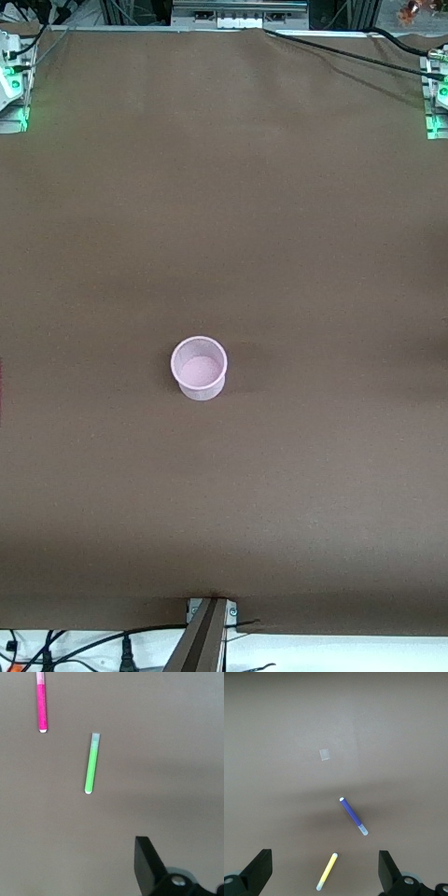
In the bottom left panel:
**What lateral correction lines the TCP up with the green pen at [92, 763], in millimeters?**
45 mm right

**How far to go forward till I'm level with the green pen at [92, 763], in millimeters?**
397 mm

